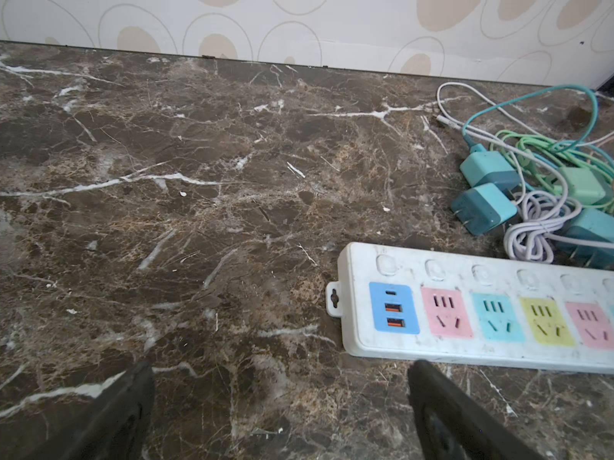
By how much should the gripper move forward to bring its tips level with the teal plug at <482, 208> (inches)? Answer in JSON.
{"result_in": 7.0}

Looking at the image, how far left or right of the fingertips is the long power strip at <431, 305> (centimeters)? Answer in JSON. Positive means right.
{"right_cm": 11.6}

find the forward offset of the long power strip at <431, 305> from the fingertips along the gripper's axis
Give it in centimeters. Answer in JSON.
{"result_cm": 8.8}

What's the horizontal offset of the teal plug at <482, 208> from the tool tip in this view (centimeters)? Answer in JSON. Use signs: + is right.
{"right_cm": 20.6}

